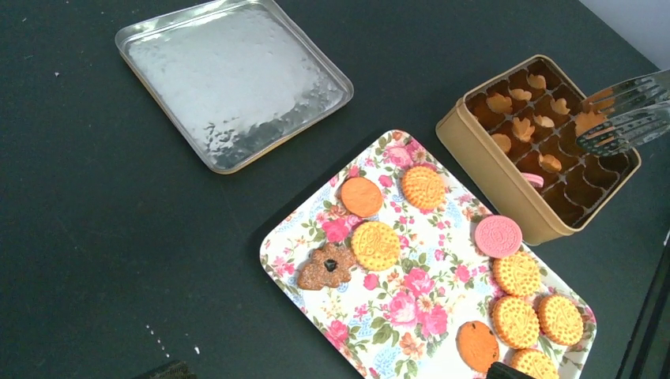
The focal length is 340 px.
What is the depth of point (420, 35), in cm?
47.3
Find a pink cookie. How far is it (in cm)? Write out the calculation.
Location: (498, 237)
Edge pixels: (474, 236), (521, 236)
Size in the image = 521 - 474 = 47 px
Actual size ~ 5.1 cm
Distance from the camera = focal length * actual size / size in the image = 340 * 5.1 / 47 = 36.9 cm
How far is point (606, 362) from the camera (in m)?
0.351
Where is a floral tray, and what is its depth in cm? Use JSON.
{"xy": [389, 319], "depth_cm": 30.4}
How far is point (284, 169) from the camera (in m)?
0.338
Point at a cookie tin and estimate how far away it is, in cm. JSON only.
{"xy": [242, 82], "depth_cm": 36.3}
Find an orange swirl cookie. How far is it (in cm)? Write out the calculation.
Location: (375, 242)
Edge pixels: (364, 222), (387, 268)
Size in the image = sqrt((387 - 364)**2 + (268 - 222)**2) = 51 px
Actual size ~ 4.6 cm
Distance from the camera = focal length * actual size / size in the image = 340 * 4.6 / 51 = 30.7 cm
